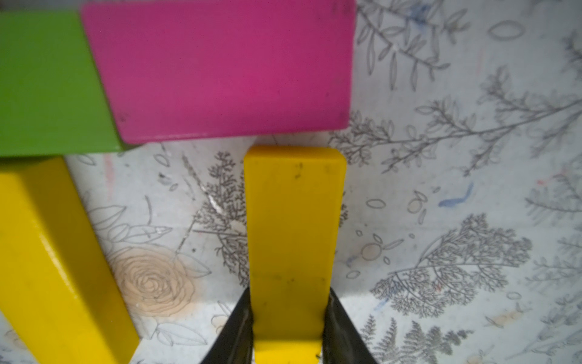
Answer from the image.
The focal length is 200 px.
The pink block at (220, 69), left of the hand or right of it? Left
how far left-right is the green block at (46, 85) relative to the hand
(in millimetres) 57mm to the left
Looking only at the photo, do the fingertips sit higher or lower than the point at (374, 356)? Higher
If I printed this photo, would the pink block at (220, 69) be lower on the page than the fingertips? No
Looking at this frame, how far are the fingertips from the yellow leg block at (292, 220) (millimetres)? 50mm
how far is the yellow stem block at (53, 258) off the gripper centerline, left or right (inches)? 3.0in to the left
